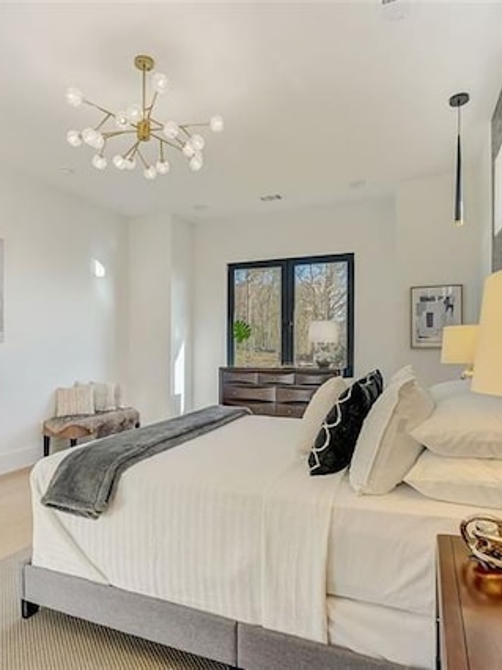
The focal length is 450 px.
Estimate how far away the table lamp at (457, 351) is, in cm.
265.6
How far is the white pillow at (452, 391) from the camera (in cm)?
237.3
